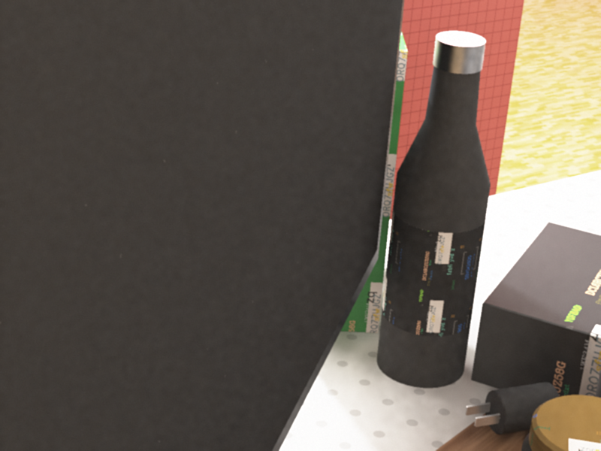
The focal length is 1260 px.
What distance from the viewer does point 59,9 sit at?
302 mm

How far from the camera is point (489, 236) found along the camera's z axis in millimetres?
1049

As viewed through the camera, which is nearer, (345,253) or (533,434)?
(533,434)

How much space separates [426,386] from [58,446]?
0.51 m

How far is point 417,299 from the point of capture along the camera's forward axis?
80.9cm

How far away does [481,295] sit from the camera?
0.96m

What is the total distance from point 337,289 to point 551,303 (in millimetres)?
180

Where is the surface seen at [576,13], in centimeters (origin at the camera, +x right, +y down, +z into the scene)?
(89.6, -68.9, 409.4)

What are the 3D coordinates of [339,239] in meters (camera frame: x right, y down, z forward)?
(0.022, 0.008, 0.697)

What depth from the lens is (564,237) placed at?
36.11 inches

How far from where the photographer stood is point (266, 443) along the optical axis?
608mm

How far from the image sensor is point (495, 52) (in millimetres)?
1420

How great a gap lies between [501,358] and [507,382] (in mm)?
18

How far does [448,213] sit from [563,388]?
0.14 m

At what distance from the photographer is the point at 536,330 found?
81.0 centimetres

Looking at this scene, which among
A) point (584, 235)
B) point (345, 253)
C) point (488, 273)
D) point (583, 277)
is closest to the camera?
point (345, 253)

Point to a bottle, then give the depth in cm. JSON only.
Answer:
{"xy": [437, 227], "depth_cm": 78.4}

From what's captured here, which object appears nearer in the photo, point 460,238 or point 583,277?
point 460,238
